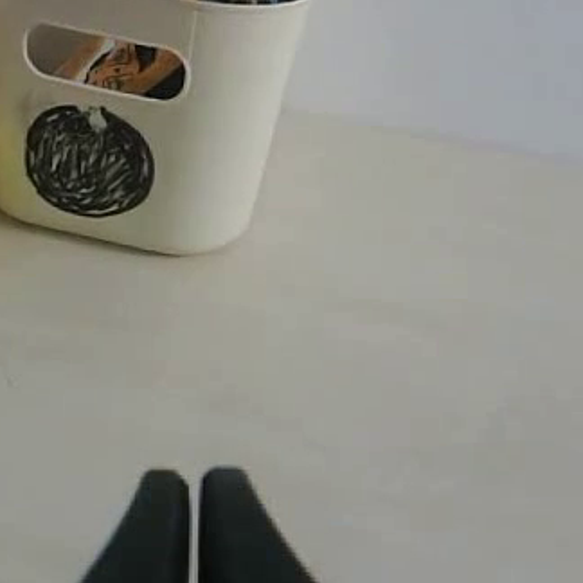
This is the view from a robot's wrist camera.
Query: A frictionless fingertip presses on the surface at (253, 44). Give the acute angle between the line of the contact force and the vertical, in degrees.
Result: 82 deg
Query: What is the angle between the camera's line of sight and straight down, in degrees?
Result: 56 deg
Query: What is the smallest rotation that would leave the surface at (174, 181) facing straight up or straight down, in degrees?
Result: 85 deg
